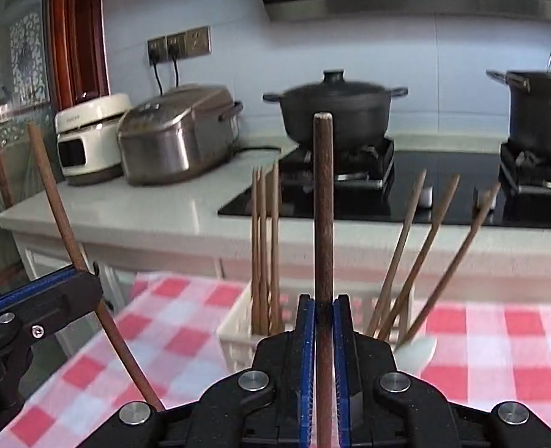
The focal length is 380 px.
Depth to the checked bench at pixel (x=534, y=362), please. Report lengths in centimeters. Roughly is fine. Somewhere near 35 cm.
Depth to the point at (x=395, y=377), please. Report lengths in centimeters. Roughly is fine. Somewhere near 8 cm.
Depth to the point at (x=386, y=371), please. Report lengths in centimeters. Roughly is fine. Somewhere near 9 cm.
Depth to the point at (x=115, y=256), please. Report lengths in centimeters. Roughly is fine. Somewhere near 75 cm.
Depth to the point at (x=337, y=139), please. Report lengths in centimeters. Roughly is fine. Somewhere near 70 cm.
